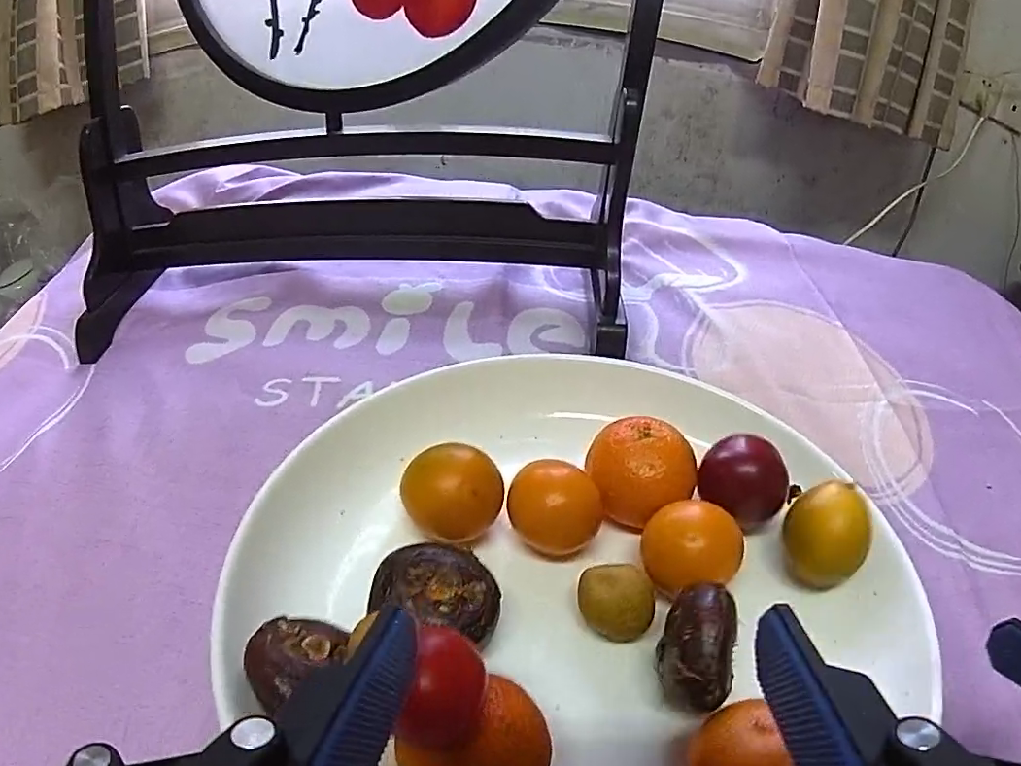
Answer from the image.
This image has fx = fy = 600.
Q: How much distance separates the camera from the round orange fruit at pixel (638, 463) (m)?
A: Its depth is about 0.228 m.
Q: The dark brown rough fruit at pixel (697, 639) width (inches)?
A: My estimate is 0.9 in.
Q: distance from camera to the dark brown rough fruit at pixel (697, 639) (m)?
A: The dark brown rough fruit at pixel (697, 639) sits about 0.169 m away.
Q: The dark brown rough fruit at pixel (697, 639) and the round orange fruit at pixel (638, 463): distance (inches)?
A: Somewhere around 3.1 in.
